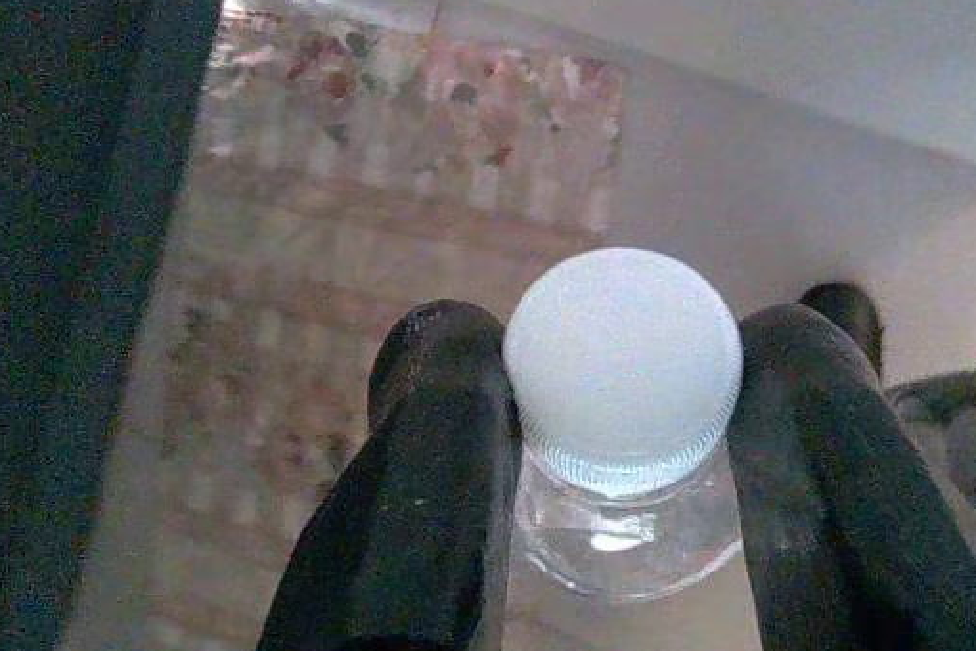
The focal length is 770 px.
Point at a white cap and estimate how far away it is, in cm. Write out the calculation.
Pixel: (622, 341)
Edges: (598, 252), (658, 489)
Size in the image = √((658 − 598)² + (489 − 252)²) = 244 px
Real size ≈ 2.9 cm
Distance = focal length × real size / size in the image = 770 × 2.9 / 244 = 9.2 cm
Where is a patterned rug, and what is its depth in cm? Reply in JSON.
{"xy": [379, 169], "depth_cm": 67.8}
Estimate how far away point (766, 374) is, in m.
0.08
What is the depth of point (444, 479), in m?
0.07
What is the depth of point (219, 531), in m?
0.75
